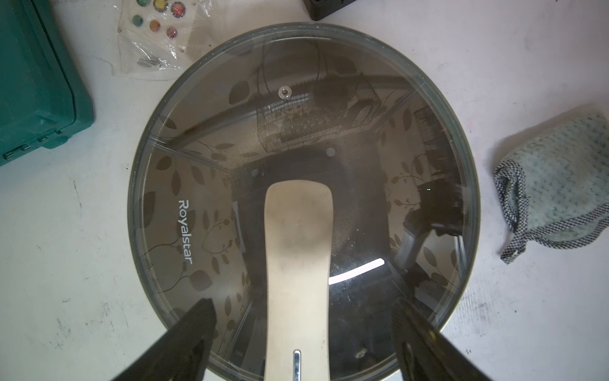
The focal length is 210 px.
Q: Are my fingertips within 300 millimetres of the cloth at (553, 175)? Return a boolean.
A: False
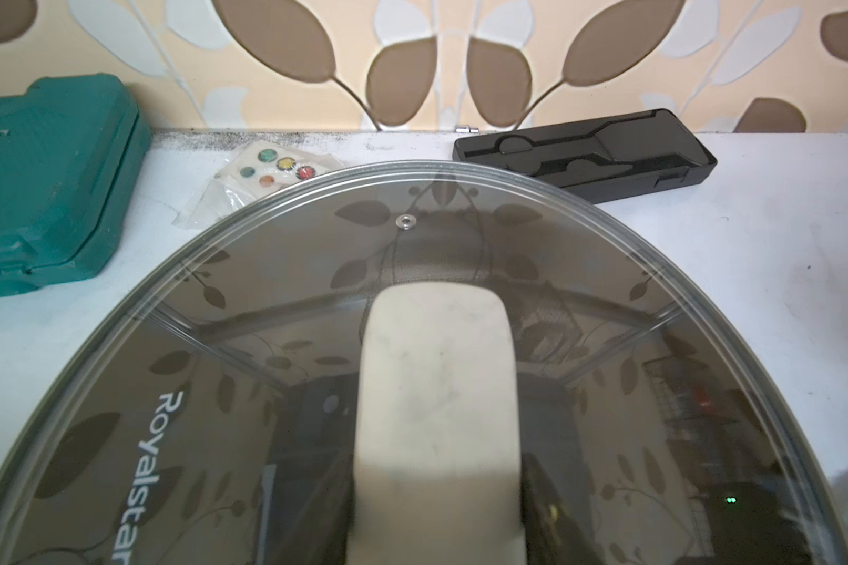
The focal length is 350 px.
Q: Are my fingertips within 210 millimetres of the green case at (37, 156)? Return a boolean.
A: False
